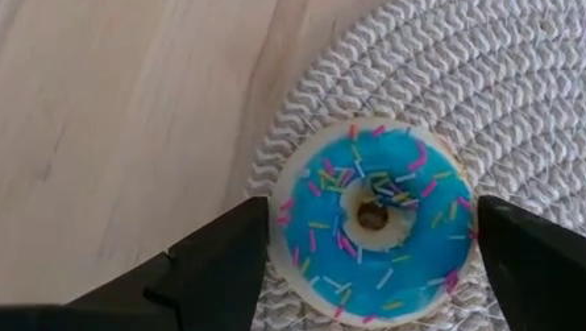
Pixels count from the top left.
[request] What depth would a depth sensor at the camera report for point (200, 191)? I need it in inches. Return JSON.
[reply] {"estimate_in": 4.7}
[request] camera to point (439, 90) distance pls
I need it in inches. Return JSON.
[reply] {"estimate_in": 4.6}
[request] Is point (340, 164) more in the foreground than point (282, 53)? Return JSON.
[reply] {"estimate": true}
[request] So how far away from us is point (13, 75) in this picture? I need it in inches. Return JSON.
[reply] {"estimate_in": 5.2}
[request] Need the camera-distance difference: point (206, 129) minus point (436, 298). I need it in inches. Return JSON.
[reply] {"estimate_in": 1.2}
